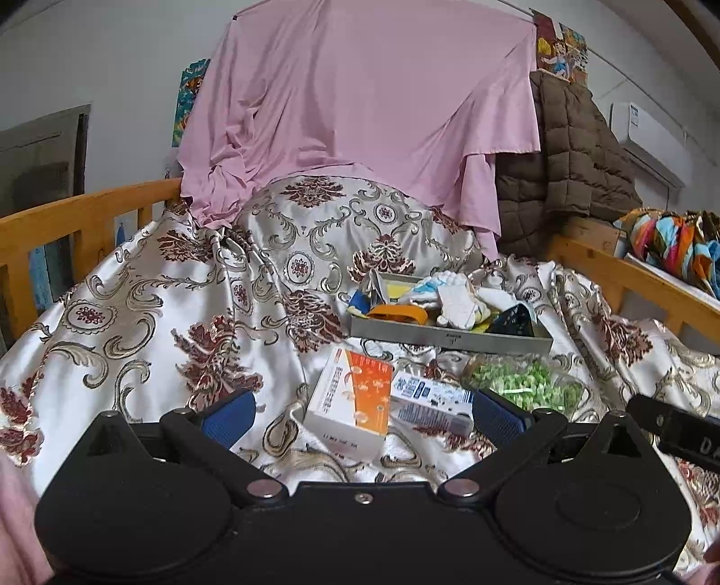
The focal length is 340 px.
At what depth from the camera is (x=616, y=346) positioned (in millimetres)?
458

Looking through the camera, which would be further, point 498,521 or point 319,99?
point 319,99

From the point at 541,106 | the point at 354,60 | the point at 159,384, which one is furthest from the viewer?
the point at 354,60

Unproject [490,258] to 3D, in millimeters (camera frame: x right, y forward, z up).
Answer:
(364, 918, 150)

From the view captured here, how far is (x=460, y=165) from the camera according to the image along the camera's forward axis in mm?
1056

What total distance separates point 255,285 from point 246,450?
370 mm

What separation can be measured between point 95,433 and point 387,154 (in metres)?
1.23

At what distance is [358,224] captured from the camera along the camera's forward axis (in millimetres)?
790

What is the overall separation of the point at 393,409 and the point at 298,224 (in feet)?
1.66

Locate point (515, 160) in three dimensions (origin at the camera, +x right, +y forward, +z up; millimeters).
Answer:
(472, 904, 469)

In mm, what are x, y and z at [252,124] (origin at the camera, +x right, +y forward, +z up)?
(-399, 1026, 665)

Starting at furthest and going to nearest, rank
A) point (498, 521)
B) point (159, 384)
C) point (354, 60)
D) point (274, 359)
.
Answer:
point (354, 60) > point (274, 359) > point (159, 384) > point (498, 521)

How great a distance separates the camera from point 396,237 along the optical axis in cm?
80.0

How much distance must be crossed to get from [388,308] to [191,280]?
315 millimetres

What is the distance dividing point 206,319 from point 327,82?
104.8 cm

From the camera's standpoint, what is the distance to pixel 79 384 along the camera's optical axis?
208mm

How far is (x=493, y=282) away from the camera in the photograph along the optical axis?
0.89 m

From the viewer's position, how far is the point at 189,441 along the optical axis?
0.07 meters

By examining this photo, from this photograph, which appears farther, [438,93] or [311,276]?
[438,93]

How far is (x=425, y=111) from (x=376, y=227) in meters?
0.66

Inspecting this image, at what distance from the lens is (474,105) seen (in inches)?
38.51

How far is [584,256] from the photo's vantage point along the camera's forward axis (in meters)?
0.75

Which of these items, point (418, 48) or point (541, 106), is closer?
point (541, 106)
